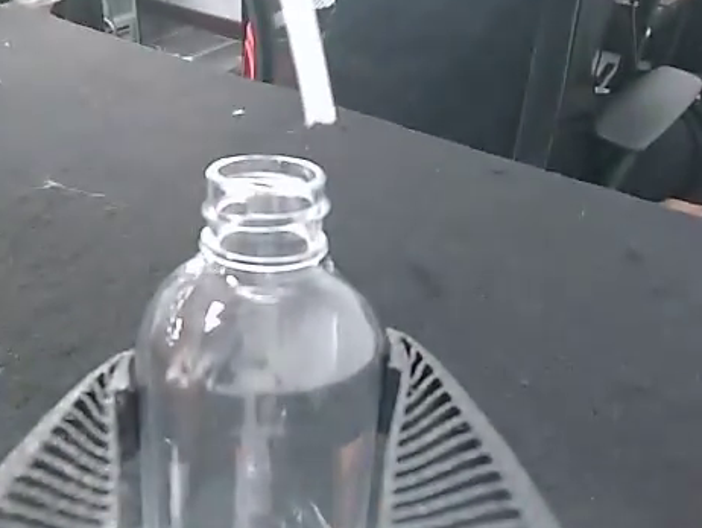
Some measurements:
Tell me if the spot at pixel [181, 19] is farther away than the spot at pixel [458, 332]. Yes.
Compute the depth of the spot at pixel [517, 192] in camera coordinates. 406 mm or so.
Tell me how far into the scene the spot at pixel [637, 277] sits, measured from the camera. I'd estimate 347 mm.
